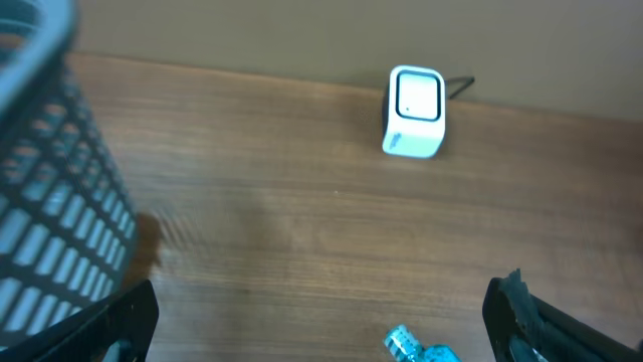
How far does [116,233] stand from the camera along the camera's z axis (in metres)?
0.332

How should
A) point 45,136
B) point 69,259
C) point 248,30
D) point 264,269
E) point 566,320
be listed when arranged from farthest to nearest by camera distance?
point 248,30 > point 264,269 > point 69,259 > point 45,136 > point 566,320

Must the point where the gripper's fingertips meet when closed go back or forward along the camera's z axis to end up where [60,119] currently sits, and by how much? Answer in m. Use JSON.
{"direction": "forward", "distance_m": 0.128}

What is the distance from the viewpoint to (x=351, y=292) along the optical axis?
0.408 meters

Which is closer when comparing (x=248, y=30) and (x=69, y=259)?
(x=69, y=259)

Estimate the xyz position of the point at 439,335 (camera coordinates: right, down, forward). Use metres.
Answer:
(0.142, 0.186, 0.392)

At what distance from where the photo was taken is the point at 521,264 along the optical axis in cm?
45.3

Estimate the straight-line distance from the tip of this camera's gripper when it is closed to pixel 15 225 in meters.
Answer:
0.212

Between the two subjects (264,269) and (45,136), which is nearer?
(45,136)

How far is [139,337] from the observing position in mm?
87

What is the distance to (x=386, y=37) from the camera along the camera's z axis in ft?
1.760

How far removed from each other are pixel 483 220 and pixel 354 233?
20.1 centimetres

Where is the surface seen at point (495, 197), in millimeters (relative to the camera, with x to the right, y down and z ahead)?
(274, 25, 511)

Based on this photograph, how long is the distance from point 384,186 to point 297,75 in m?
0.271

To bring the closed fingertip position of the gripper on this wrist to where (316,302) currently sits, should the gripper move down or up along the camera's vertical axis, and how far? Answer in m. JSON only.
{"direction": "down", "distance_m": 0.113}

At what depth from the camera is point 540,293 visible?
434mm

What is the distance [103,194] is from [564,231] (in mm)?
604

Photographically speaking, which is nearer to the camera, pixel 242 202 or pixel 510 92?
pixel 242 202

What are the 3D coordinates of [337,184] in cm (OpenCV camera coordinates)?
(2.3, 0.4, 49.1)

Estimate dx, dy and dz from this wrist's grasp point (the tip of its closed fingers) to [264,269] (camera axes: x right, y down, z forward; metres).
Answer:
(-0.071, 0.077, 0.316)

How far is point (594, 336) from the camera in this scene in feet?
0.204

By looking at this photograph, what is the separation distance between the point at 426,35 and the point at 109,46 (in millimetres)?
548

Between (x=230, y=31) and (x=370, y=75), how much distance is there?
0.254 m

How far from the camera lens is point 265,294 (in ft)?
1.297

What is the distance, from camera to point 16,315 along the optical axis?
20.8cm

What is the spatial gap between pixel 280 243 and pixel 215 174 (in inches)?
5.71

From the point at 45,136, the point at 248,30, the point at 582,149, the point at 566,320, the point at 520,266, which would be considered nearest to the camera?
the point at 566,320
